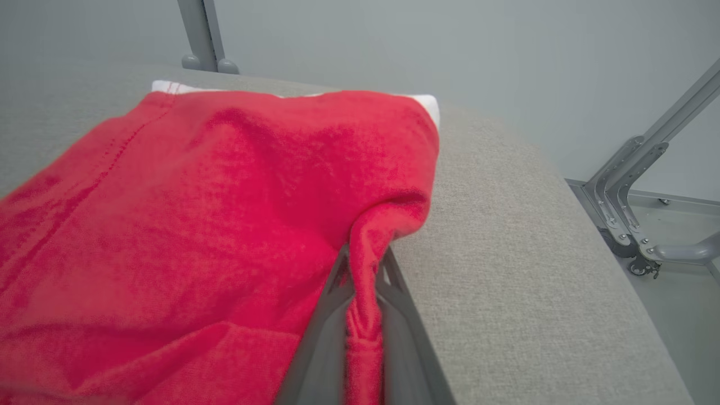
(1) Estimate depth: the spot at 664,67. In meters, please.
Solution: 0.515 m
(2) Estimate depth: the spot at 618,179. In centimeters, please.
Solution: 70.6 cm
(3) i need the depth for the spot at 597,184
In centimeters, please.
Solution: 73.4 cm
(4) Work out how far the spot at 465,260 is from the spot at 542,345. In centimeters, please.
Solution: 5.8 cm
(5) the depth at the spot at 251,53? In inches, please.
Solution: 21.5 in
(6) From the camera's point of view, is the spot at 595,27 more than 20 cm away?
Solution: yes
